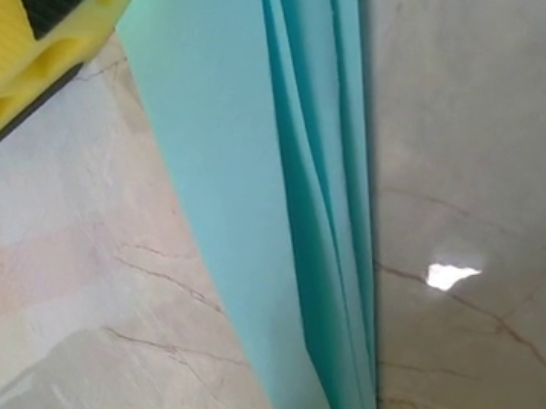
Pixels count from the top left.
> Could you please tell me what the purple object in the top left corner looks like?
It's actually yellow, with black parts.
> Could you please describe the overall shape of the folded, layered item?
Long and tapering, with straight edges
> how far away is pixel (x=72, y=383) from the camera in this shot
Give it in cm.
15.4
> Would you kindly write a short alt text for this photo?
A folded, layered turquoise item lies on a glossy, marble-look surface with reddish-brown veins.
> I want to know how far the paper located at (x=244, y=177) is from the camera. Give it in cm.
7.4
